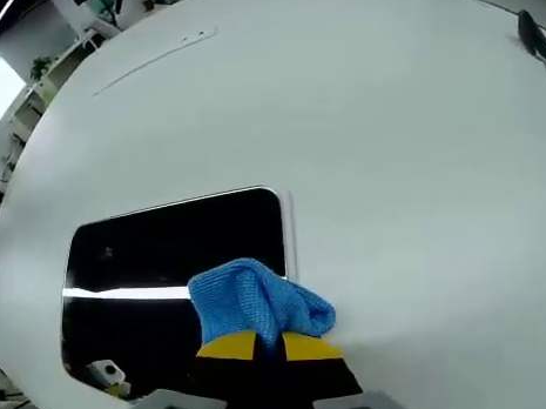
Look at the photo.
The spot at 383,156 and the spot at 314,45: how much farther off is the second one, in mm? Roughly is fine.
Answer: roughly 88 millimetres
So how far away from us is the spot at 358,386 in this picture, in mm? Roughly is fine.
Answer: roughly 60 millimetres
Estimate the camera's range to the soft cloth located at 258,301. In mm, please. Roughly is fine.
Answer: roughly 108 millimetres
